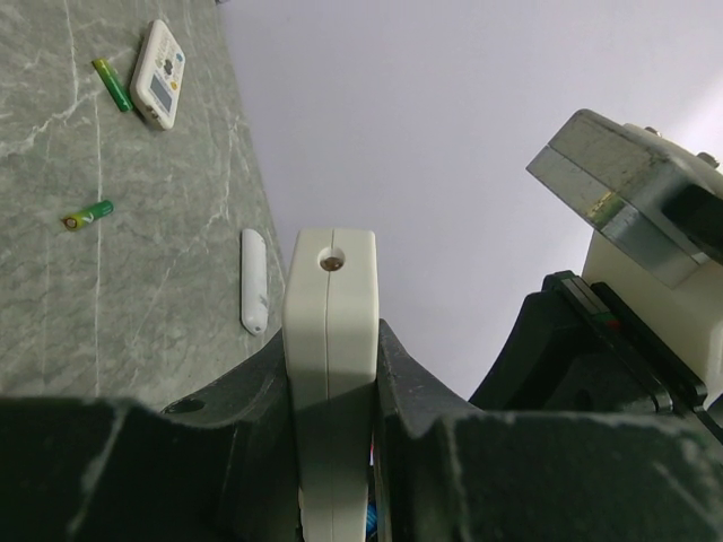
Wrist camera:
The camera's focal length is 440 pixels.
What's the camera's distance to the spot at pixel x=343, y=486 in cm? Just the number. 11.4
Are the camera and the spot at pixel x=440, y=358 separated by more than 30 cm? Write 1 for yes and 0 for no. 1
Along the viewing direction, how far away is the spot at pixel x=247, y=409 in cm? Just the number. 7.6
Straight-line distance, the spot at pixel x=390, y=101 to the spot at pixel x=440, y=358 in cm? Just the number. 44.6
Which of these two is further from the camera: the spot at pixel x=271, y=304, the spot at pixel x=390, y=101? spot at pixel x=390, y=101
